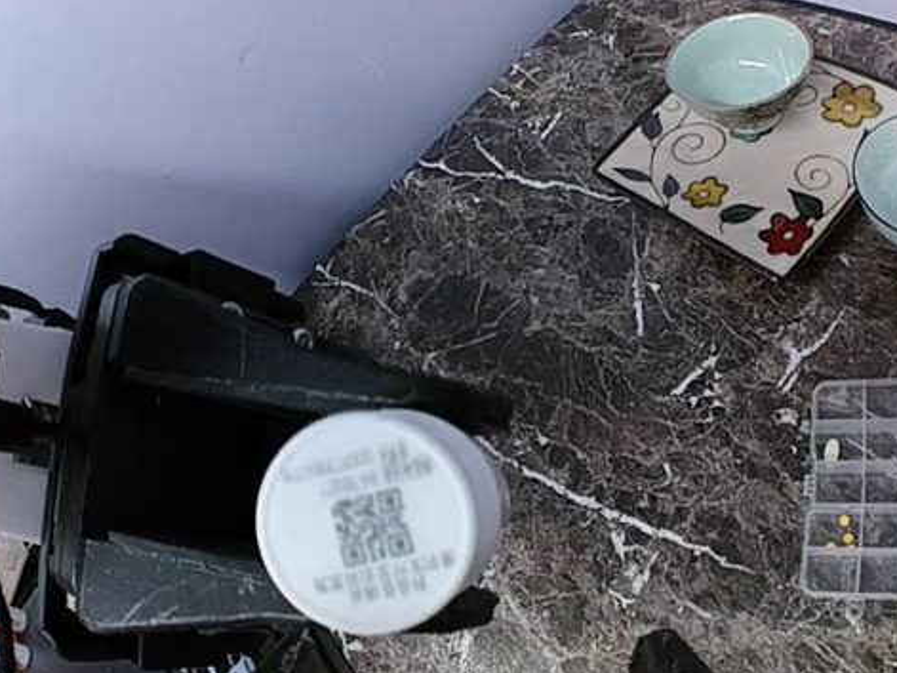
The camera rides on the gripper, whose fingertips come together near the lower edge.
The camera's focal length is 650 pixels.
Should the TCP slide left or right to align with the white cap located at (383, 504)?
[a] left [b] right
[a] left
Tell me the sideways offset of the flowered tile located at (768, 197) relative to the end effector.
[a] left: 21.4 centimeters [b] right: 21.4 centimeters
[b] right: 21.4 centimeters
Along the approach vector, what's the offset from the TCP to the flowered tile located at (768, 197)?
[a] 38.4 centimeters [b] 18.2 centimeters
[a] 38.4 centimeters
